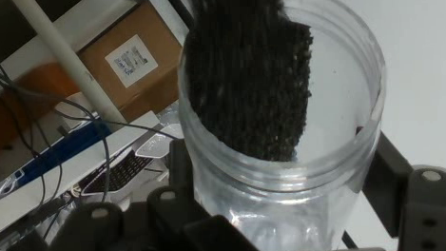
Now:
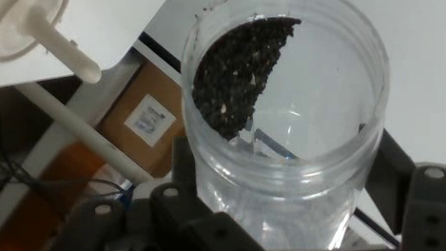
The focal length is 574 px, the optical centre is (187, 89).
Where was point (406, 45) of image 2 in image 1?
[407, 55]
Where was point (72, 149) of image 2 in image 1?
[49, 69]
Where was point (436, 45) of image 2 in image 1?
[435, 62]
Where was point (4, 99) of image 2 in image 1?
out of view
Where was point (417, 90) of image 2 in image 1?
[404, 102]
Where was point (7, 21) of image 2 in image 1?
out of view
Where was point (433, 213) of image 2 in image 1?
on the gripper
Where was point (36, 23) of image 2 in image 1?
out of view
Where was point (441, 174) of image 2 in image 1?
on the gripper
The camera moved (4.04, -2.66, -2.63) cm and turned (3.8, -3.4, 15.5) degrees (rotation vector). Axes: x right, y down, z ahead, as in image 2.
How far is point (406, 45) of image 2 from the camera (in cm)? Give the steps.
Match in image 1: (407, 55)
Lens distortion: small
Without the rotation = (407, 55) rotated by (-3.8, 3.4, -15.5) degrees = (433, 29)
Disparity in x = 433 - 406 = 27 px
Pixels from centre = 433 - 187 = 246 px
Depth = (focal length * move right - pixels from centre * move ahead) / disparity = (574 * 4.04 - 246 * (-2.63)) / 27 = (2318.96 - (-646.98)) / 27 = 2965.94 / 27 = 109.8 cm
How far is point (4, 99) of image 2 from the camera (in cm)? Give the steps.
Match in image 1: out of view, so can't triangulate
Depth: about 143.0 cm
